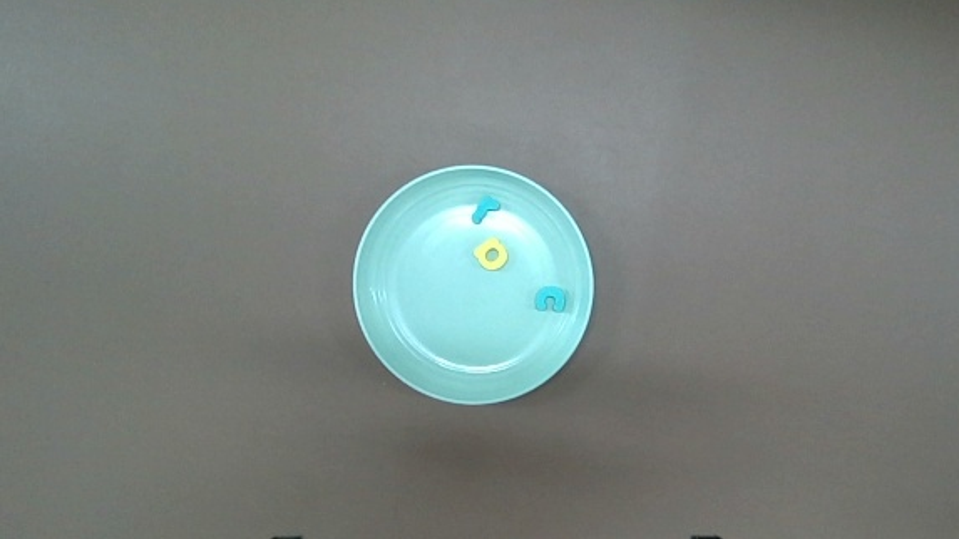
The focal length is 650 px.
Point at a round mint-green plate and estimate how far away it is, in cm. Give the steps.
Position in the image: (466, 327)
Edges: (353, 285), (593, 285)
Span in pixels = 593 - 353 = 240 px
Physical span: about 19.8 cm
Distance from the camera = focal length * physical span / span in pixels = 650 * 19.8 / 240 = 53.6 cm
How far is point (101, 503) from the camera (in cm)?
58.3
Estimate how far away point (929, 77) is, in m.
0.543
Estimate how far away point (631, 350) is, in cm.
56.8
